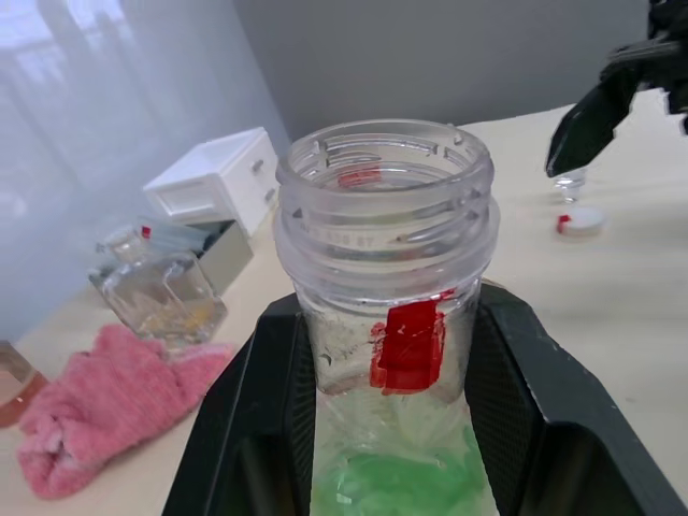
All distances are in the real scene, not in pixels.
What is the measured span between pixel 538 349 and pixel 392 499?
49mm

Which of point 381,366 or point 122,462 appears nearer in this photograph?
point 381,366

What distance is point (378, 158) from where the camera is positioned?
0.268 ft

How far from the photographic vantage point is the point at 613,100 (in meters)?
0.213

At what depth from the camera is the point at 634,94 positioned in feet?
0.701

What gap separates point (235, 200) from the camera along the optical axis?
567 mm

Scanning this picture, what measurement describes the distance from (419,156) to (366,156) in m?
0.010

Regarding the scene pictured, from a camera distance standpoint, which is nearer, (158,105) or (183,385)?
(183,385)

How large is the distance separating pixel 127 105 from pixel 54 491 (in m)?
0.753

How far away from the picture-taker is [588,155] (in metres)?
0.225

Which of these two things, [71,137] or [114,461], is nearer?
[114,461]

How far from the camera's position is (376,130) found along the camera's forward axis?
0.080 m

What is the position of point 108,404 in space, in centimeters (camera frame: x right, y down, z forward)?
(-18.4, 11.8, 32.9)

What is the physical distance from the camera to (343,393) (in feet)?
0.264

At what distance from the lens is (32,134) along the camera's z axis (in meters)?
0.697

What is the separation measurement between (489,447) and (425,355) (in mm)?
20

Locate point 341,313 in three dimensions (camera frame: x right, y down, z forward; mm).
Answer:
(0, 10, 69)
